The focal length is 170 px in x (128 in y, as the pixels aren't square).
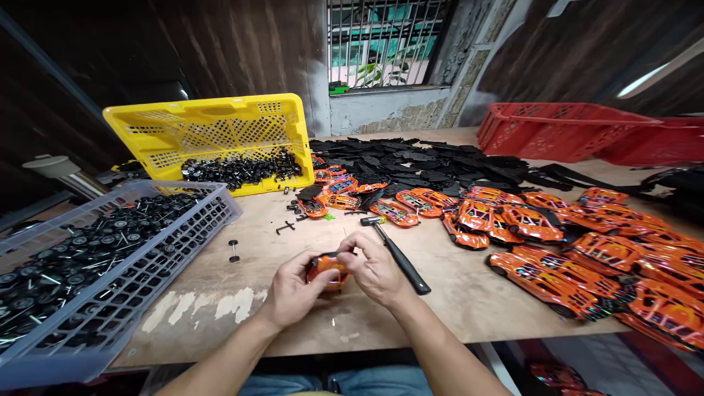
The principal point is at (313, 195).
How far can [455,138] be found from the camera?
3.109 ft

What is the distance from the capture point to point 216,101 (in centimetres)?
43.1

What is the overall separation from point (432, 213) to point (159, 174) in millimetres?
795

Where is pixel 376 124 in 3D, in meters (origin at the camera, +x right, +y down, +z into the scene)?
(0.732, -1.107, 2.003)

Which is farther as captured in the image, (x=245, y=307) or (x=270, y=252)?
(x=270, y=252)

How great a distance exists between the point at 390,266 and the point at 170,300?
397 mm

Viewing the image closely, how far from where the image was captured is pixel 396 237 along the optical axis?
1.315 feet

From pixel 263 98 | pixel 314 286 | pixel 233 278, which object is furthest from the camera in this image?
pixel 263 98

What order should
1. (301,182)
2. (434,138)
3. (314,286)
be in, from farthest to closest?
(434,138)
(301,182)
(314,286)

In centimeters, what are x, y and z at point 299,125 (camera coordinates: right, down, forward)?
(-4.2, -26.5, 49.1)

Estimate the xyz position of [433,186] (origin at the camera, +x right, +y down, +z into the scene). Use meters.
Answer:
(0.382, -0.040, 0.551)

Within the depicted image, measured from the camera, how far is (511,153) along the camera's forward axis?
71.7 centimetres

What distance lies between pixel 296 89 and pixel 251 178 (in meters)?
1.65

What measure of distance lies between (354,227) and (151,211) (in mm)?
508

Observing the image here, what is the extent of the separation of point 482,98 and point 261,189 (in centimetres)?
261.6

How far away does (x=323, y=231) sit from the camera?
433 millimetres

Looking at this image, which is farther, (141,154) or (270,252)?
(141,154)

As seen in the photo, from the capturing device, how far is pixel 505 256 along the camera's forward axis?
1.079ft

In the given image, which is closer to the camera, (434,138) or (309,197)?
(309,197)

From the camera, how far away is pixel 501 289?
11.56 inches

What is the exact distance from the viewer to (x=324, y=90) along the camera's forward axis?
65.84 inches

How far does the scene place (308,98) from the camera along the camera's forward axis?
1.72 m

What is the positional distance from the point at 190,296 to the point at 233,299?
8.5cm
